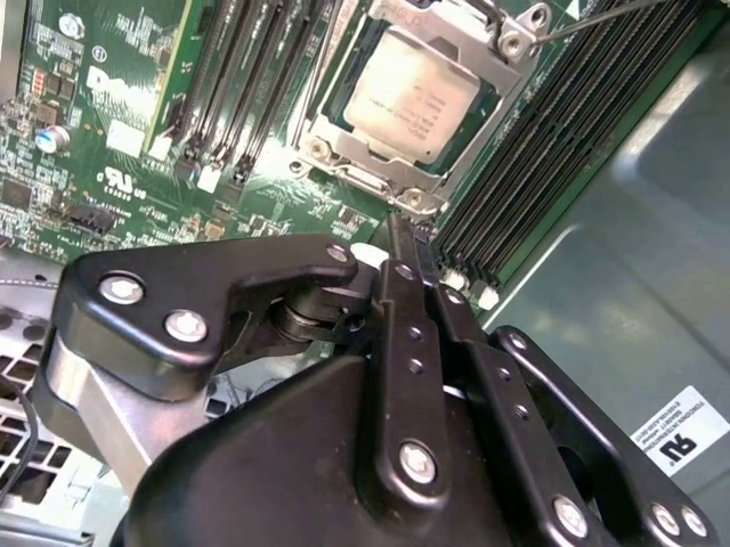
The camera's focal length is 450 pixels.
measured depth of point x=410, y=283: 116 mm
distant one of point x=535, y=517, point x=227, y=171: Point x=227, y=171
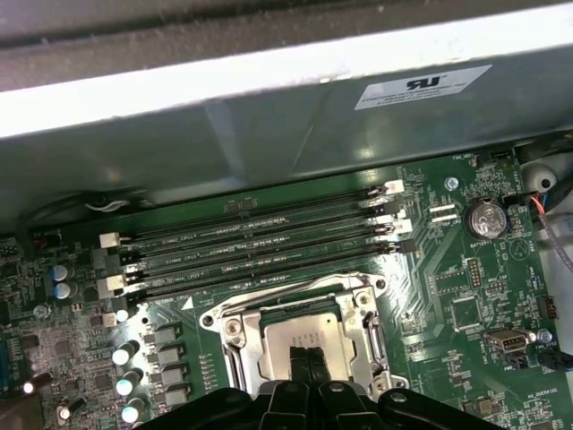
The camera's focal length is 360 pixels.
measured depth of point x=404, y=286: 194 mm
distant one of point x=474, y=198, point x=391, y=58: Point x=474, y=198
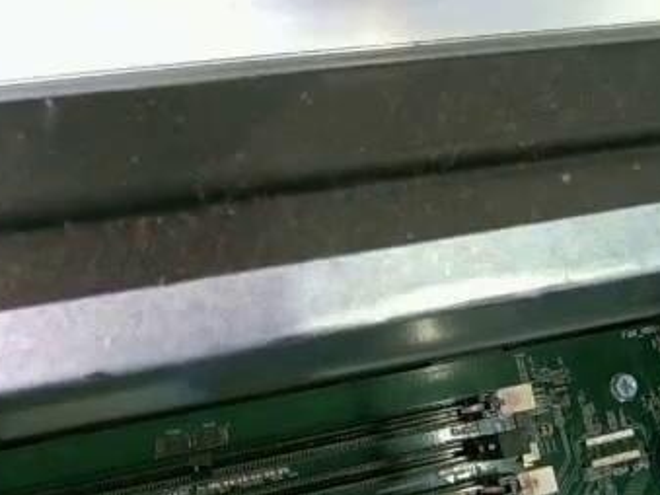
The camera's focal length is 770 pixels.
measured depth of point x=555, y=281: 55 mm
distant one of point x=318, y=363, point x=189, y=328: Point x=318, y=363
